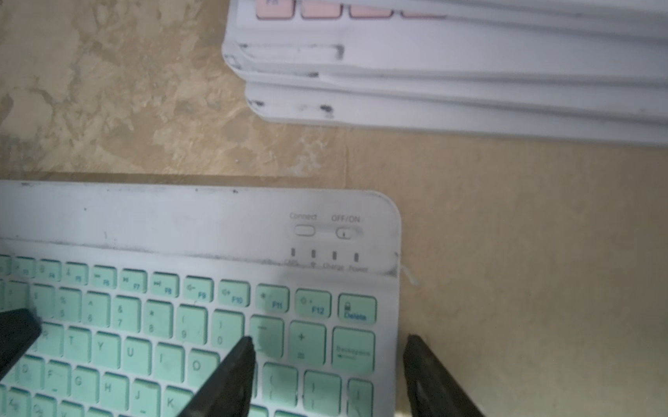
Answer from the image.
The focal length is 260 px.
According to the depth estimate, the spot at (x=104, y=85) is 0.126 m from the camera.
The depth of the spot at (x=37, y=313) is 0.122 m.
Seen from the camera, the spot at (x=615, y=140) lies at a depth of 0.085 m.
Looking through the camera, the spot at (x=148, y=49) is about 0.121 m away.
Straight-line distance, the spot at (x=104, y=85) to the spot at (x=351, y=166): 0.128 m.
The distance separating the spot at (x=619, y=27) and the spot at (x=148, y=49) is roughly 0.171 m.
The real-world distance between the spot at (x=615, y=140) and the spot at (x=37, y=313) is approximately 0.242 m.
